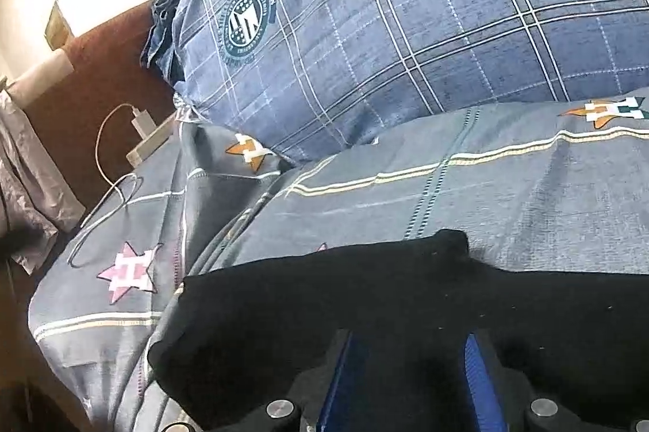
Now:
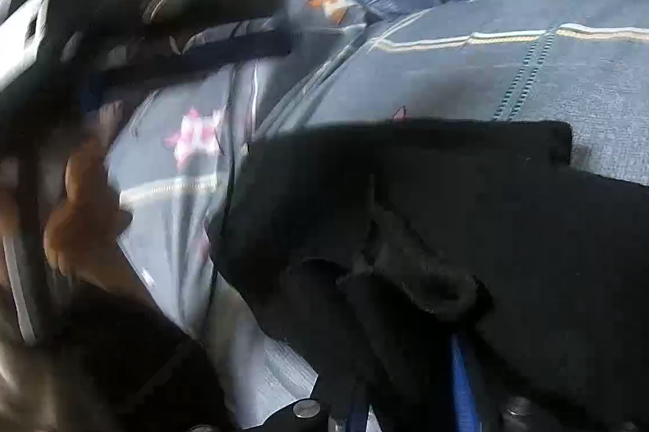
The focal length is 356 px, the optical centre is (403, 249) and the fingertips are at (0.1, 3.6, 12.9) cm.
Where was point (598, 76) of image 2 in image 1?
[486, 192]
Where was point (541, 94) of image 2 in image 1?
[440, 216]
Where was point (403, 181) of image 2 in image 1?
[335, 296]
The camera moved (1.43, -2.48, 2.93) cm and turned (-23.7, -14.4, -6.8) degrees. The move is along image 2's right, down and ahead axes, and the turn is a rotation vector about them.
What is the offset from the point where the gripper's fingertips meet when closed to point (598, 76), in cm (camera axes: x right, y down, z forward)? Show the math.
Same point in image 1: (486, 192)
Lens distortion: too large to triangulate
Depth by eye ≈ 16.5 cm
Right of the camera ≈ 11.3 cm
Down from the camera ≈ -10.0 cm
From the fingertips = (right, down, depth) − fingertips = (11.3, -10.0, 16.5) − (0.1, 3.6, 12.9) = (11.2, -13.6, 3.6) cm
If I closed now, would that point be between the fingertips? no
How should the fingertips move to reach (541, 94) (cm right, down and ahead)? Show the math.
Same point in image 1: (440, 216)
Lens distortion: too large to triangulate
Depth by eye ≈ 18.0 cm
Right of the camera ≈ 8.0 cm
Down from the camera ≈ -8.9 cm
From the fingertips = (right, down, depth) − fingertips = (8.0, -8.9, 18.0) − (0.1, 3.6, 12.9) = (7.9, -12.5, 5.1) cm
If I closed now, would that point be between the fingertips? no
